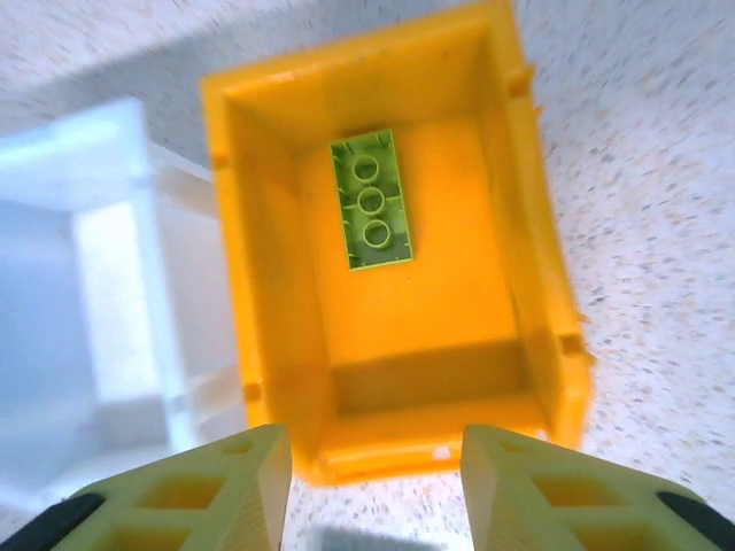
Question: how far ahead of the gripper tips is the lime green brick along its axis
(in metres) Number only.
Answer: 0.14

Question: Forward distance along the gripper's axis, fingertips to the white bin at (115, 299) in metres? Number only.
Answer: 0.16

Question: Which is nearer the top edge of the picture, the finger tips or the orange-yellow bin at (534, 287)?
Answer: the orange-yellow bin at (534, 287)

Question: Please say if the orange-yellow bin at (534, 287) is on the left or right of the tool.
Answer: right

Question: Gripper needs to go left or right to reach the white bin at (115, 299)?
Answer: left

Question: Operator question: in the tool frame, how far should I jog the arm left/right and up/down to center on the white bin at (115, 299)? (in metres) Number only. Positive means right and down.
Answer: [-0.15, 0.05]

